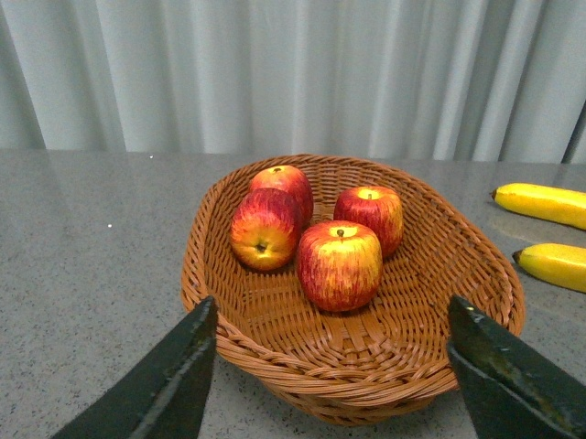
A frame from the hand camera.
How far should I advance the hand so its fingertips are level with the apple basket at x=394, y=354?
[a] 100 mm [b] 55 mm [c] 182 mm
a
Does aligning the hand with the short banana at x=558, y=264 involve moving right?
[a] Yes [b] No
a
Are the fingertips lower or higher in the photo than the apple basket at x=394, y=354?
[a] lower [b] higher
b
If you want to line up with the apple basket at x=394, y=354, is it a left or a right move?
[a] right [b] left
a
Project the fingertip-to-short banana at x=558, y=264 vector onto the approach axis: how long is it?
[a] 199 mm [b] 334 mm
a
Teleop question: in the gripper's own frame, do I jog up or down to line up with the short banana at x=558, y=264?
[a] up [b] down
b
